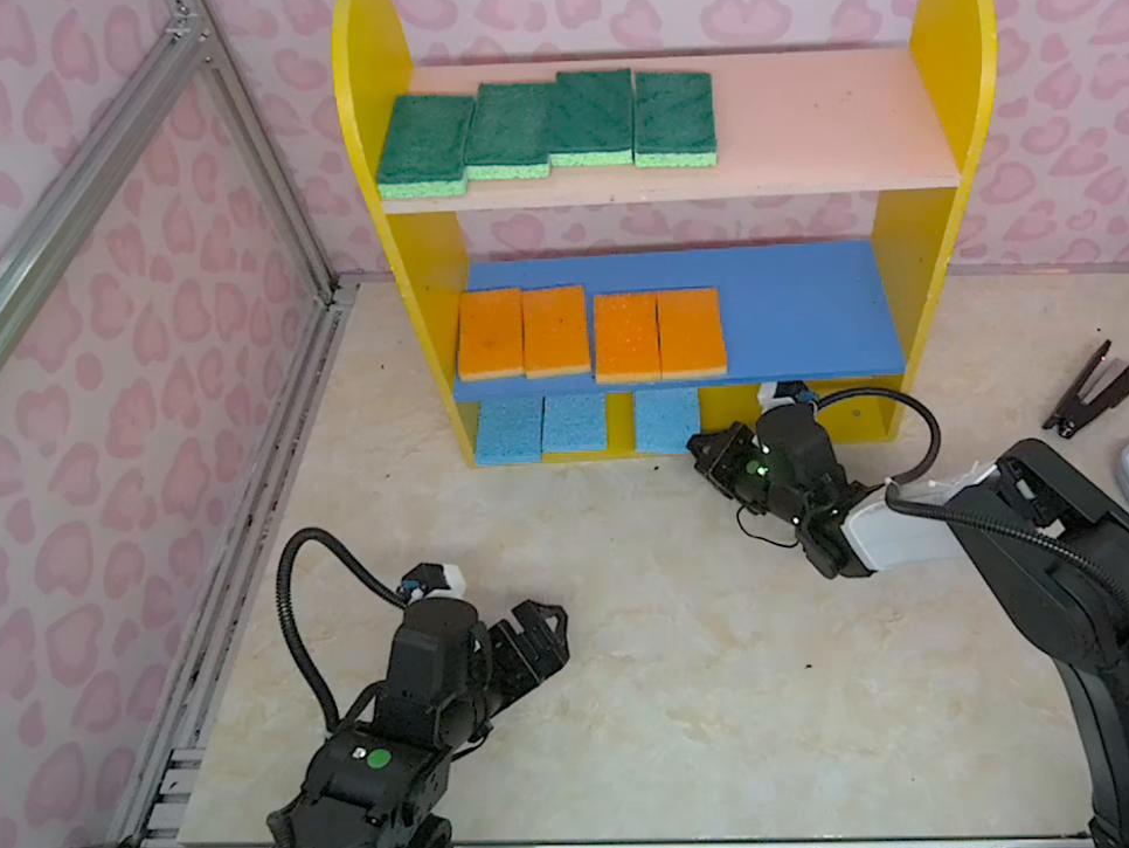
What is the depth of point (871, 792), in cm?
81.0
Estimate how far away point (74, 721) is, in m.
0.791
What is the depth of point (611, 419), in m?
1.054
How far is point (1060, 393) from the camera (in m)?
1.092
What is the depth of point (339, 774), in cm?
59.9
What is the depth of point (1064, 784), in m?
0.814
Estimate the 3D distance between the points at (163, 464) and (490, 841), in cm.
51.9
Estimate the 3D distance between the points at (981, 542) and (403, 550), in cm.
64.7
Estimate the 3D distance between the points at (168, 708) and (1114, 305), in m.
1.242
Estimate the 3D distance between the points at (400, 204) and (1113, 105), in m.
0.849
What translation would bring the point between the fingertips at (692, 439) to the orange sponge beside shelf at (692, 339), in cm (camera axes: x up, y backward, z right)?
11.4, 5.1, 0.0
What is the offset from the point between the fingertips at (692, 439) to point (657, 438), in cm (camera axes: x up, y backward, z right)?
0.2, 0.8, -4.0
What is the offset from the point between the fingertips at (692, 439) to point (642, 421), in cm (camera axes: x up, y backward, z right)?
2.1, 0.6, -5.7
